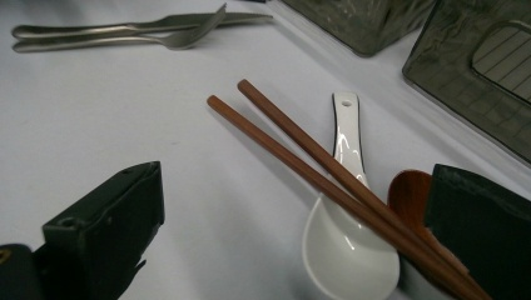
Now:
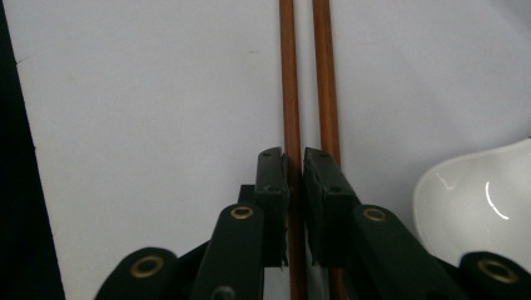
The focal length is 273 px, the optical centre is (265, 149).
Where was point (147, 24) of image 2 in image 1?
[93, 134]
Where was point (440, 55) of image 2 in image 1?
[310, 125]
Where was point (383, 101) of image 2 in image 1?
[272, 165]
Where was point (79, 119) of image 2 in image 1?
[36, 217]
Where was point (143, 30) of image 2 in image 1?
[90, 139]
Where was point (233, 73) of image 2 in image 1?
[160, 161]
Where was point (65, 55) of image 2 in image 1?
[26, 168]
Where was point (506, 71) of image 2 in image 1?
[356, 130]
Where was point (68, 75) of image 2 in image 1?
[28, 183]
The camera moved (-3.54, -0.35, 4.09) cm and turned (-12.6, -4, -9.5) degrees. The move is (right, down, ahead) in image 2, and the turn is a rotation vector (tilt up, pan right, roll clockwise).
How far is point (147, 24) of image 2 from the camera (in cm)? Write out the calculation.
Same point in image 1: (93, 134)
Lens distortion: small
Without the rotation = (93, 134) rotated by (12.6, 4, 9.5) degrees = (121, 47)
Disparity in x = 121 - 147 = -26 px
Pixels from centre = 121 - 265 = -144 px
Depth = (focal length * move right - pixels from centre * move ahead) / disparity = (273 * (-3.54) - (-144) * 4.09) / (-26) = (-966.42 - (-588.96)) / (-26) = -377.46 / (-26) = 14.5 cm
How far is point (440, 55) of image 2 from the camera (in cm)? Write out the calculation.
Same point in image 1: (310, 125)
Lens distortion: small
Without the rotation = (310, 125) rotated by (12.6, 4, 9.5) degrees = (341, 72)
Disparity in x = 341 - 440 = -99 px
Pixels from centre = 341 - 265 = 76 px
Depth = (focal length * move right - pixels from centre * move ahead) / disparity = (273 * (-3.54) - 76 * 4.09) / (-99) = (-966.42 - 310.84) / (-99) = -1277.26 / (-99) = 12.9 cm
